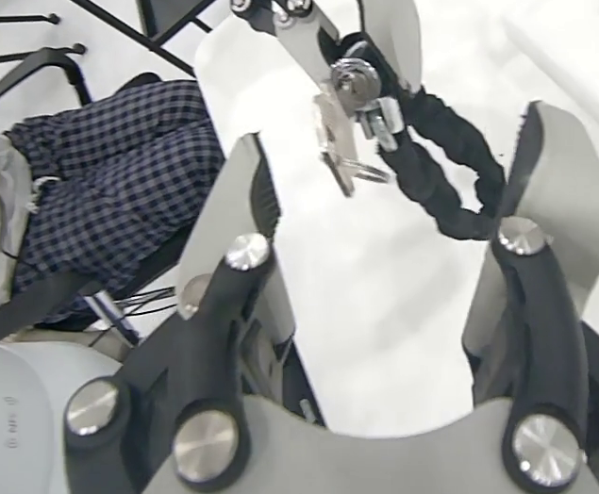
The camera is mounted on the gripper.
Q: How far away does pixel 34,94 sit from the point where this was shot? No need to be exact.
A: 226 cm
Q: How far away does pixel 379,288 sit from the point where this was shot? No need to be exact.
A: 48 cm
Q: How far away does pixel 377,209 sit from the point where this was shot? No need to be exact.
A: 49 cm
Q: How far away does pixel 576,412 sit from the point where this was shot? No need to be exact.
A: 6 cm
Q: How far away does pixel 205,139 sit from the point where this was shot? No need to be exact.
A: 79 cm
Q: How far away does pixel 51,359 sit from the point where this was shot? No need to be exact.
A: 48 cm
